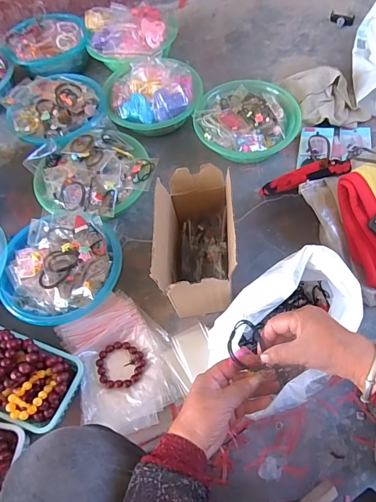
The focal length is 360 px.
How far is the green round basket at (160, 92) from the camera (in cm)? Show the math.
Edge pixels: (104, 90), (204, 90)
Physical size ≈ 24.0 cm
Size in pixels = 204 − 104 = 100 px
Distance = focal length × physical size ÷ size in pixels = 360 × 24.0 ÷ 100 = 86.4 cm
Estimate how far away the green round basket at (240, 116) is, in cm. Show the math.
Edge pixels: (192, 121), (302, 121)
Physical size ≈ 26.0 cm
Size in pixels = 302 − 192 = 110 px
Distance = focal length × physical size ÷ size in pixels = 360 × 26.0 ÷ 110 = 85.1 cm
